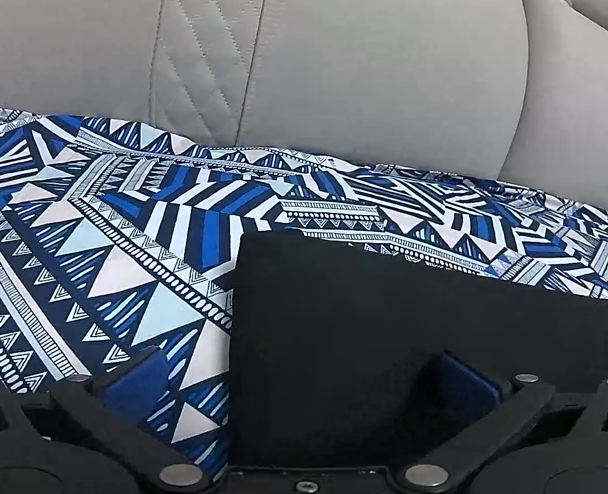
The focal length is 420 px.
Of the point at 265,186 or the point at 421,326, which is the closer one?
the point at 421,326

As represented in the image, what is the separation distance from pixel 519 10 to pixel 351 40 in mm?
216

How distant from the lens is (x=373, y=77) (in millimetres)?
341

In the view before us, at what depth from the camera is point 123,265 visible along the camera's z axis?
18.8cm

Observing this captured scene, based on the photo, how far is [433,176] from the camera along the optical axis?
0.38m

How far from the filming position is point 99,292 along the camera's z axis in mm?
172

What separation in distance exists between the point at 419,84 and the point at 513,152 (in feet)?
0.48

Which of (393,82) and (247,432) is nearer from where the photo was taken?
(247,432)

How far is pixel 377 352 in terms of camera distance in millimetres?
150

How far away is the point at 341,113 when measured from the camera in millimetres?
350

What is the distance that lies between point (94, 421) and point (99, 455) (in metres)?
0.02

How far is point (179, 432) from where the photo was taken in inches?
4.94

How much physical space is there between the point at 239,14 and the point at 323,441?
0.31 m

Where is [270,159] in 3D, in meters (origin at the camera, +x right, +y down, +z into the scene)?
(-0.027, -0.070, 0.334)

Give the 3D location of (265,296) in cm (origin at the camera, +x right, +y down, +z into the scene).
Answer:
(-1.6, 2.0, 16.9)

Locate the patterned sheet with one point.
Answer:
(29,247)

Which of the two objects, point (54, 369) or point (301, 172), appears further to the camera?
point (301, 172)

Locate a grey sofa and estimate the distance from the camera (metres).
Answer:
(365, 68), 0.336 metres

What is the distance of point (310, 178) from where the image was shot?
309 millimetres
